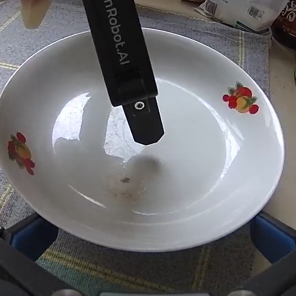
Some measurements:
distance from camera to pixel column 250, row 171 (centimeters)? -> About 14.8 centimeters.
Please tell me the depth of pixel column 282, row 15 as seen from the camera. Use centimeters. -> I'd estimate 32.0 centimeters.
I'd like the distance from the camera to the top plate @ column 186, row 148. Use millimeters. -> It's roughly 170 millimeters from the lens.
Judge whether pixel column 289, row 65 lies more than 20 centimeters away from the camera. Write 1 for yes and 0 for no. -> 1
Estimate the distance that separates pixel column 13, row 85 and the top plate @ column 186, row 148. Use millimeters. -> I get 103 millimeters.
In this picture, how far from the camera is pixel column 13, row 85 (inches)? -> The camera is 5.8 inches from pixel column 13, row 85.
